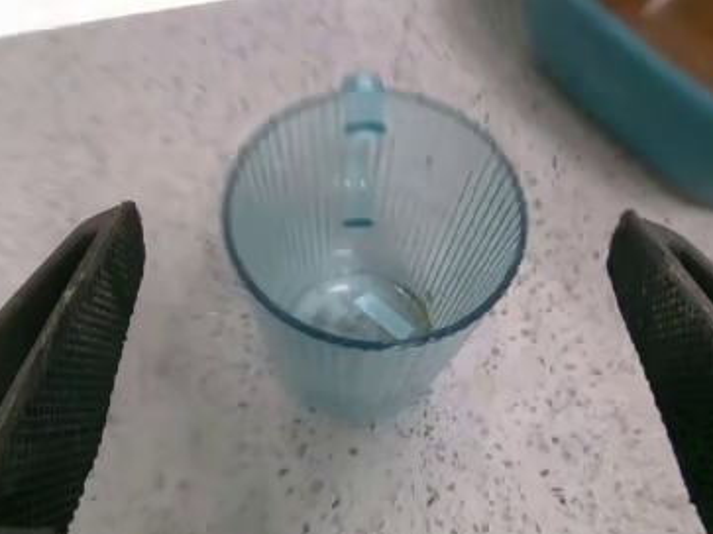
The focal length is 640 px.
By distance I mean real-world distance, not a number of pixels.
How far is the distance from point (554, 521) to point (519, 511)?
0.013 meters

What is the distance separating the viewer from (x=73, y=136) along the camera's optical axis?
314 millimetres

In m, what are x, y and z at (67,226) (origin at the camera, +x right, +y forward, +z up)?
(-0.136, 0.290, 0.019)

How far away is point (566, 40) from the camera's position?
0.280 meters

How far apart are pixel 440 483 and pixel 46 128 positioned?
0.841ft

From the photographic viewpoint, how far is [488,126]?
0.326 metres

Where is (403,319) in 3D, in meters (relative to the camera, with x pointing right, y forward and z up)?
(0.020, 0.275, -0.022)

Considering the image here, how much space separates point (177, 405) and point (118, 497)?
40 mm

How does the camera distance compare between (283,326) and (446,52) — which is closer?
(283,326)

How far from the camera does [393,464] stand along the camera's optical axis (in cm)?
24.8

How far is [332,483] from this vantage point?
0.243 meters

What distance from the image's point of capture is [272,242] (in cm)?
21.6

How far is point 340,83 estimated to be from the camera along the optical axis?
33.6 centimetres

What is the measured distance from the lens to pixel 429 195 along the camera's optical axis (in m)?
0.220

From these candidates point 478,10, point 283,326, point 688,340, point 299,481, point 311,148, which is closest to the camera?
point 688,340

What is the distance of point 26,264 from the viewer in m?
0.280

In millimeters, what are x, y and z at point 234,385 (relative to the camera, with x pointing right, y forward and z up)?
(-50, 259, -49)

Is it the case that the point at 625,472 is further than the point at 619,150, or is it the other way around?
the point at 619,150

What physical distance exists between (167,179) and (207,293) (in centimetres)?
6.6

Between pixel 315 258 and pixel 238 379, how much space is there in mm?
60

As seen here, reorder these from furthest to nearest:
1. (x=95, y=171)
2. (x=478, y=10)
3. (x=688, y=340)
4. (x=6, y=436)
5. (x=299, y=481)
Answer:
1. (x=478, y=10)
2. (x=95, y=171)
3. (x=299, y=481)
4. (x=688, y=340)
5. (x=6, y=436)

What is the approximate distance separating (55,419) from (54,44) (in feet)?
1.067

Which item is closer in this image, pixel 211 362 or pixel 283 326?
pixel 283 326
